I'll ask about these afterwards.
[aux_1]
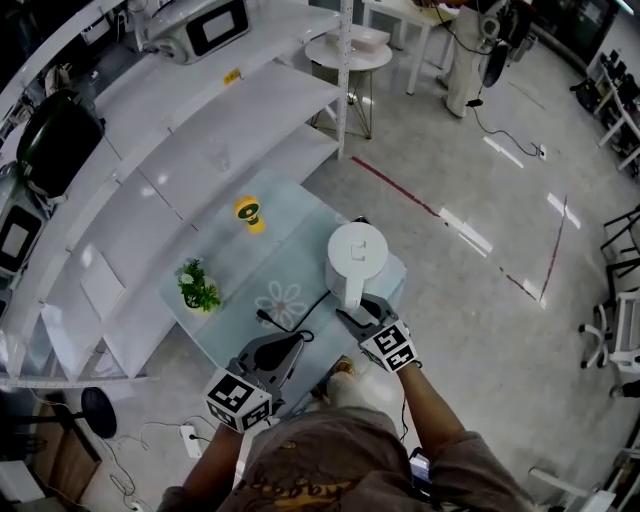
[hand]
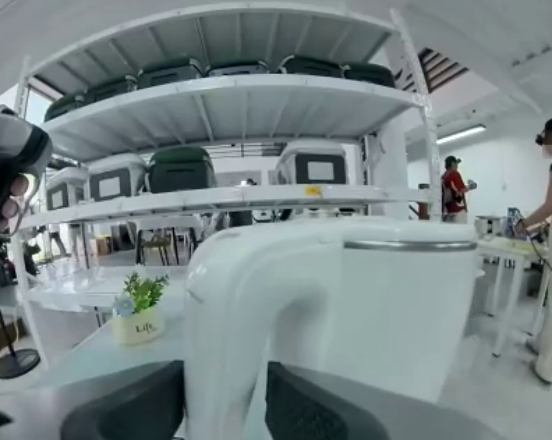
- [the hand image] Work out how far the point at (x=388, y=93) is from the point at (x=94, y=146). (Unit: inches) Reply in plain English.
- Around 60.7 inches, point to point.
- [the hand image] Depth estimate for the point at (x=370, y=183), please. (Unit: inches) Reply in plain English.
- Roughly 55.9 inches.
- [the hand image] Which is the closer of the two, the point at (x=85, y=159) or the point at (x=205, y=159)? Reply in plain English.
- Looks like the point at (x=205, y=159).
